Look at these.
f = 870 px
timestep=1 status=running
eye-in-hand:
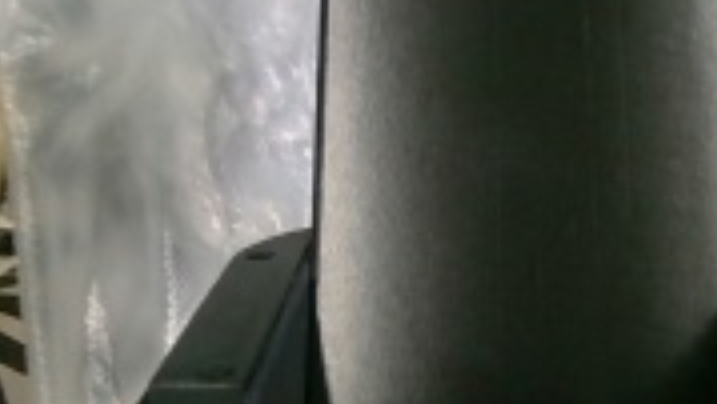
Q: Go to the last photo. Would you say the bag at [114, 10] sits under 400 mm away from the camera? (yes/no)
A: Yes.
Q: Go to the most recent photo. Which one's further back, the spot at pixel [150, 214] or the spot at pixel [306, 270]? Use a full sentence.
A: Given the spot at pixel [150, 214] and the spot at pixel [306, 270], the farther one from the lens is the spot at pixel [150, 214].
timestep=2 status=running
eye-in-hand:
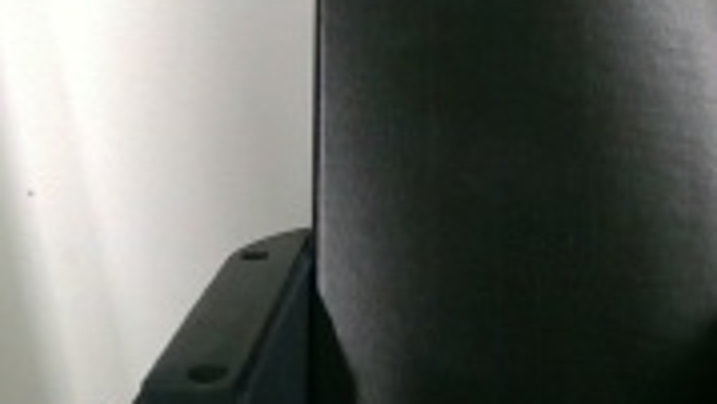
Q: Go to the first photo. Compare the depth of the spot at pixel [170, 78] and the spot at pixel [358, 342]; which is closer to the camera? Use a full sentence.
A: Measured from the camera, the closer of the spot at pixel [170, 78] and the spot at pixel [358, 342] is the spot at pixel [358, 342].
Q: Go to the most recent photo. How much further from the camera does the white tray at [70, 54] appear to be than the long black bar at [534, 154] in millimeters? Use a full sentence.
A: From the camera, the white tray at [70, 54] is more distant than the long black bar at [534, 154] by 76 mm.
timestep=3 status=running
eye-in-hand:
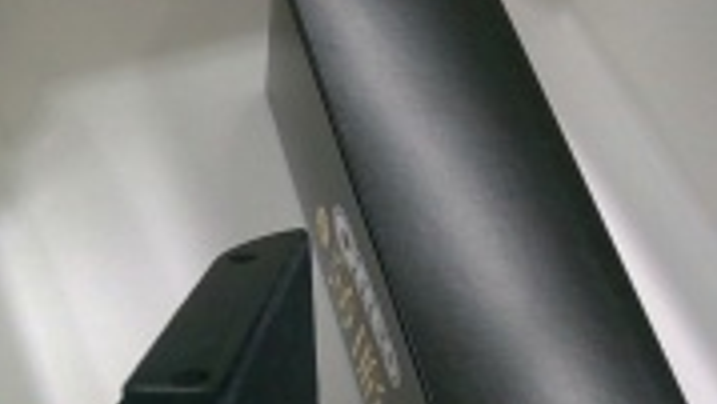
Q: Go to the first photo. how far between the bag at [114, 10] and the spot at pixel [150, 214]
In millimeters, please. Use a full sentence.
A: The distance of the bag at [114, 10] from the spot at pixel [150, 214] is about 50 mm.
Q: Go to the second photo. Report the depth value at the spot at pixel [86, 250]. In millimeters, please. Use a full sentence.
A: The picture puts the spot at pixel [86, 250] at a depth of 164 mm.
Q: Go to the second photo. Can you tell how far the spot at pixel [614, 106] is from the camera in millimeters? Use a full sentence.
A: The distance from the camera to the spot at pixel [614, 106] is 91 mm.
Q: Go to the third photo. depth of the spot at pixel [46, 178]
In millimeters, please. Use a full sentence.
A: Measured from the camera, the spot at pixel [46, 178] is 227 mm away.
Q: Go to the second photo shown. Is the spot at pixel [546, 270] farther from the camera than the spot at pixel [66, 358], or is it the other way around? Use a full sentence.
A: Depth comparison of the spot at pixel [546, 270] and the spot at pixel [66, 358]: the farther is the spot at pixel [66, 358].
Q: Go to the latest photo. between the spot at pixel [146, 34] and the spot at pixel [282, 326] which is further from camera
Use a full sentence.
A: Out of the spot at pixel [146, 34] and the spot at pixel [282, 326], the one further from the camera is the spot at pixel [146, 34].
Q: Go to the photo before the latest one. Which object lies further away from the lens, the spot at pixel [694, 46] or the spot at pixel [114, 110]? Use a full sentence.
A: Given the spot at pixel [694, 46] and the spot at pixel [114, 110], the farther one from the lens is the spot at pixel [114, 110].
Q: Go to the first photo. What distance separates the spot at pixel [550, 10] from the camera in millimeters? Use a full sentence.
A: Seen from the camera, the spot at pixel [550, 10] lies at a depth of 96 mm.
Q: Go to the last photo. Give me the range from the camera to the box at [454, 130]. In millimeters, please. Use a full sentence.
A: From the lens, the box at [454, 130] is about 183 mm away.
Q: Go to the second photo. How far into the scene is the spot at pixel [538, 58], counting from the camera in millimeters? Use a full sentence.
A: Seen from the camera, the spot at pixel [538, 58] lies at a depth of 93 mm.
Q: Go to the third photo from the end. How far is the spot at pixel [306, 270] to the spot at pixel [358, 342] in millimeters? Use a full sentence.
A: The spot at pixel [306, 270] and the spot at pixel [358, 342] are 10 mm apart.
